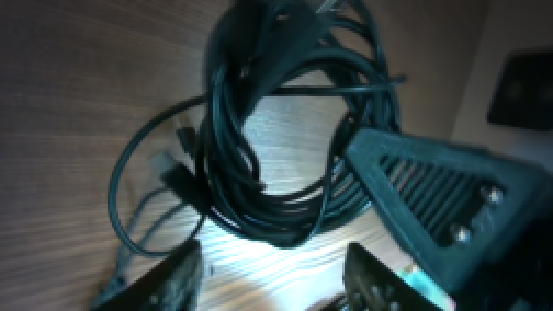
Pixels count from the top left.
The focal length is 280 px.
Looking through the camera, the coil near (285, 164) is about 29 cm away.
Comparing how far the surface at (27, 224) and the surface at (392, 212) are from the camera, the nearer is the surface at (392, 212).
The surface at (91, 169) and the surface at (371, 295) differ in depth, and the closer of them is the surface at (371, 295).
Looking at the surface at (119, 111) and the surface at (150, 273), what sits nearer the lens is the surface at (150, 273).
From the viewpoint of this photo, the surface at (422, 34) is 44 cm away.
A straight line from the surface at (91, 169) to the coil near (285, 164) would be 17 cm long.
